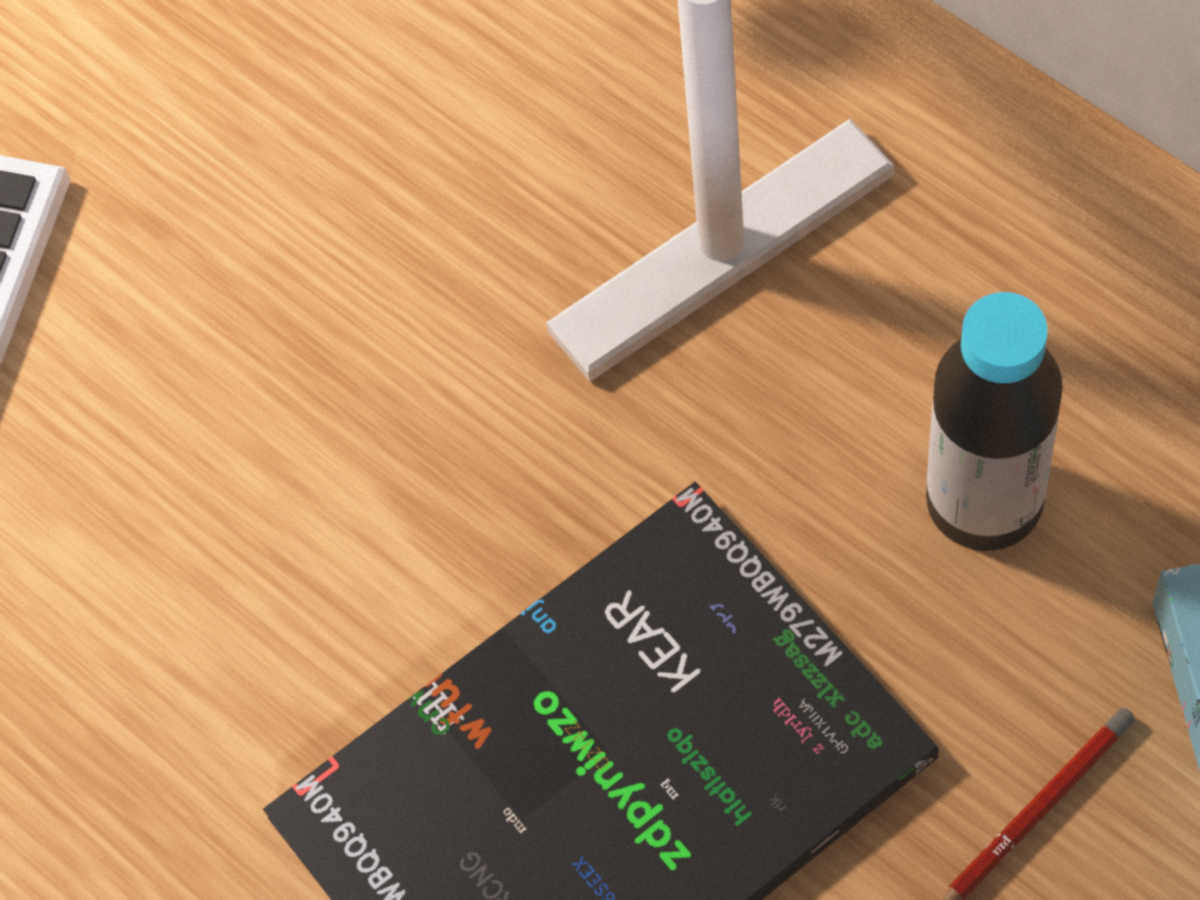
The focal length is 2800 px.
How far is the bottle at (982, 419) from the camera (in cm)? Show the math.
Physical span ≈ 4.5 cm
Opposite edges: (932, 414), (1056, 428)
Apparent span = √((1056 - 932)² + (428 - 414)²) = 125 px
Distance from the camera = focal length · physical span / apparent span = 2800 · 4.5 / 125 = 100.8 cm
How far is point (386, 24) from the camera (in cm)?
124.6
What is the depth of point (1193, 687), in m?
1.05
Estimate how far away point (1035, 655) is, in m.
1.09
